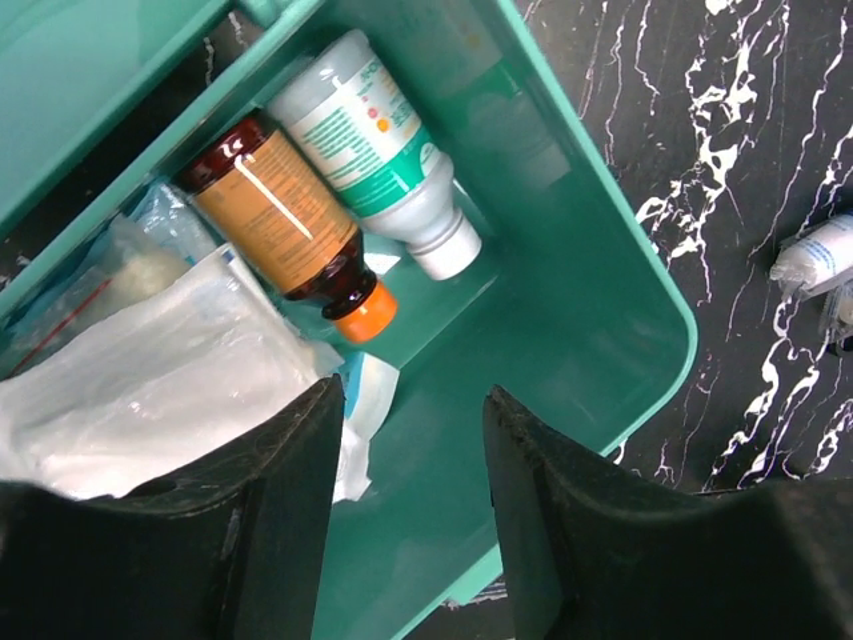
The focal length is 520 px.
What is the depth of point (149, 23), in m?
0.12
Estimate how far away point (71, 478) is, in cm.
15.3
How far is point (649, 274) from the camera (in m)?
0.15
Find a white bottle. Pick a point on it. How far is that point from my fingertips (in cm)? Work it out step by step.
Where the fingertips would meet: at (410, 390), depth: about 14.9 cm
White bottle: at (341, 110), depth: about 18.2 cm
Ahead = object depth - fingertip depth = 18.2 - 14.9 = 3.3 cm
Right of the fingertips: about -2.4 cm
Down from the fingertips: about -9.3 cm
Total distance = sqrt(ahead^2 + right^2 + down^2) = sqrt(3.3^2 + (-2.4)^2 + (-9.3)^2) = 10.2 cm
